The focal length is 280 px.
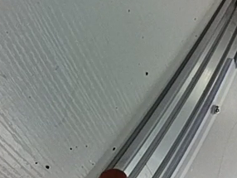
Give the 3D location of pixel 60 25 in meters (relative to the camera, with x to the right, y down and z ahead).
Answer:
(-0.036, -0.039, 0.170)

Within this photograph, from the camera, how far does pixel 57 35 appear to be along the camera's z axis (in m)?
0.17

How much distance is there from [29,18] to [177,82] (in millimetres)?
165

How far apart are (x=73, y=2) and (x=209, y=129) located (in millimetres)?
227

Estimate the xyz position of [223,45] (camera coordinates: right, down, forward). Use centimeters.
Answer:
(13.4, -5.4, 34.0)

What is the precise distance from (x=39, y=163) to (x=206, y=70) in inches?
8.38

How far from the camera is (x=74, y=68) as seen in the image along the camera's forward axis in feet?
0.60

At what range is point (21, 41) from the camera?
152 millimetres

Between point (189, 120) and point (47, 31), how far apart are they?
18.0 cm

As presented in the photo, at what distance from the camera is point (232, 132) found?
39.5 centimetres

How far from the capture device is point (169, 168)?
0.26m

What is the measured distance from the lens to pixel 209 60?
1.024ft

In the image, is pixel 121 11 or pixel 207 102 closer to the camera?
pixel 121 11

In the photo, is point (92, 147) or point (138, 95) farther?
point (138, 95)

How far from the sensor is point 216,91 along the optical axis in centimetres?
32.9

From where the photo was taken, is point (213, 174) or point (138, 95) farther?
point (213, 174)

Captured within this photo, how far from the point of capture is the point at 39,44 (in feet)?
0.53
